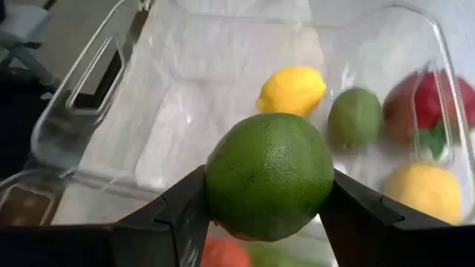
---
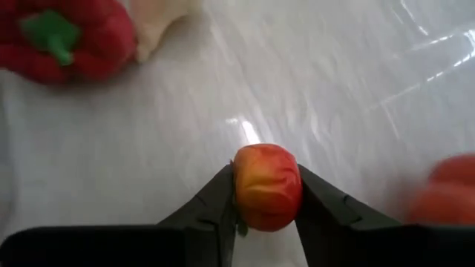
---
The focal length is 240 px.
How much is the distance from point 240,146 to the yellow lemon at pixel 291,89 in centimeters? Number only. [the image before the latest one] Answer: 14.9
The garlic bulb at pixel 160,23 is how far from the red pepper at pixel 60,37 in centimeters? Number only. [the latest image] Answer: 5.0
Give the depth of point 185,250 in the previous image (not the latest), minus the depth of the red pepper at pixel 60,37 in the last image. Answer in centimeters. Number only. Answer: -4.0
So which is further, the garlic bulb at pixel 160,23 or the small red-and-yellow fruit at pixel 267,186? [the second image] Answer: garlic bulb
